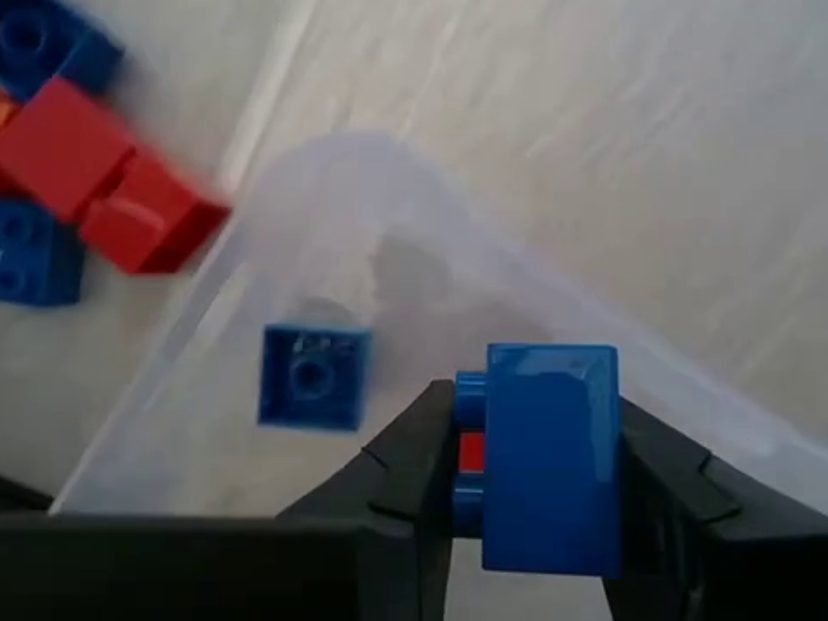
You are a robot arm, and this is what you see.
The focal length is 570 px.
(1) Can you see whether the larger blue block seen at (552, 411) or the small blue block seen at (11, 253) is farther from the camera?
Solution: the small blue block
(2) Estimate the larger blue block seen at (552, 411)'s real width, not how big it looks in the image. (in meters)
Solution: ~0.018 meters
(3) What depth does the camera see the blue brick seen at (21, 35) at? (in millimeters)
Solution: ~164 millimeters
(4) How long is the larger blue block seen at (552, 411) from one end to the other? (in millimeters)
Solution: ~32 millimeters
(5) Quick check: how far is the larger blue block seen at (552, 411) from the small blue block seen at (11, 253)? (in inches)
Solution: ~6.9 inches
